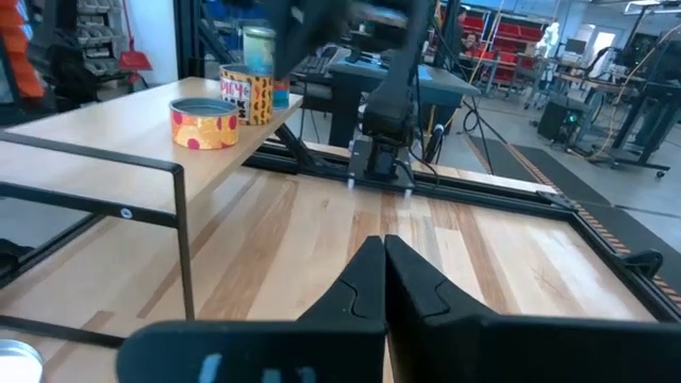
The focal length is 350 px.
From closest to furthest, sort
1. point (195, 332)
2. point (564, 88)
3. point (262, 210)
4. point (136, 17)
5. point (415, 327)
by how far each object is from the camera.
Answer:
point (195, 332), point (415, 327), point (262, 210), point (136, 17), point (564, 88)

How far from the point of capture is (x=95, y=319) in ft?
1.04

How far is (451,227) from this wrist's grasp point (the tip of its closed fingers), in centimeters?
48.6

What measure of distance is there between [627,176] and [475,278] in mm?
4237

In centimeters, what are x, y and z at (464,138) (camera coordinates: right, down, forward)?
(130.7, -62.7, 383.8)

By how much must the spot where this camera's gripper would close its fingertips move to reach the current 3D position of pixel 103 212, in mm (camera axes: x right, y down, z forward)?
(-176, -7, 123)

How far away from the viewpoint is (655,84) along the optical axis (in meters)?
3.49

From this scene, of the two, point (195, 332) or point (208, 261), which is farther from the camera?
point (208, 261)

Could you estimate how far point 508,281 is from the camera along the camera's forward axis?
463mm

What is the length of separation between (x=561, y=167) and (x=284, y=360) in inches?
164.30

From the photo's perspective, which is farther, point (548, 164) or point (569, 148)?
point (569, 148)

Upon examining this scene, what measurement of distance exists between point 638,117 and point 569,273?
14.701 feet

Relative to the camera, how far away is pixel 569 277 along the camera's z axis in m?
0.49

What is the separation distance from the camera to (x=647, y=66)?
11.664ft

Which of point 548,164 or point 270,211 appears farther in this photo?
point 548,164

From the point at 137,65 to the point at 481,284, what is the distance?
422.7 cm

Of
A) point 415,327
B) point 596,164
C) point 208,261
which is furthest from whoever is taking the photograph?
point 596,164

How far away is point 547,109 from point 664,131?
4.029 ft

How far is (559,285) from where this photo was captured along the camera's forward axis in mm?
471

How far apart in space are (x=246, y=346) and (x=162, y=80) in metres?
4.33

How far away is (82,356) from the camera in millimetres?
284

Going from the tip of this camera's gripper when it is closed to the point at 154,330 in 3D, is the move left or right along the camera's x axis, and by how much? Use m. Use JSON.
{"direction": "left", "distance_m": 0.030}

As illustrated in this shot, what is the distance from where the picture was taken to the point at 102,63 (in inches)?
141.28

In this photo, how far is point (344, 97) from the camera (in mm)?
1035

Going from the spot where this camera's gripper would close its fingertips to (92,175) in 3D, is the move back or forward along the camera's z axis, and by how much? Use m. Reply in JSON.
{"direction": "forward", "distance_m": 0.147}

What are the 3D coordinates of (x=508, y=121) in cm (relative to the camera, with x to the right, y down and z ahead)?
(233.9, -106.5, 499.1)

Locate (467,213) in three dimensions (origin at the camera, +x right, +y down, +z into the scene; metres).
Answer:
(0.217, 0.033, 0.620)
